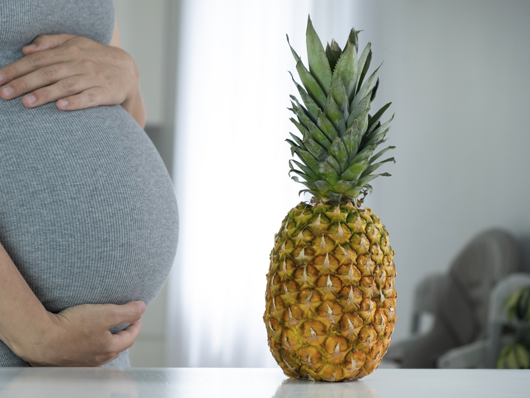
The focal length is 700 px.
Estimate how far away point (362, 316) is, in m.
0.582
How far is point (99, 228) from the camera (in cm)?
69.5
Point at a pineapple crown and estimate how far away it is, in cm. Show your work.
Pixel: (336, 120)
Opposite edges: (308, 16), (340, 203)
Size in the image = √((340 - 308)² + (203 - 16)²) = 190 px
Physical size ≈ 16.7 cm
Depth = focal length · physical size / size in the image = 700 · 16.7 / 190 = 61.5 cm
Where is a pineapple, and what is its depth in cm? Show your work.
Pixel: (332, 226)
Opposite edges: (327, 379), (353, 29)
Size in the image = √((353 - 327)² + (379 - 29)²) = 351 px
Physical size ≈ 30.2 cm
Depth = focal length · physical size / size in the image = 700 · 30.2 / 351 = 60.2 cm
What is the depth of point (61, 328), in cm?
66.3
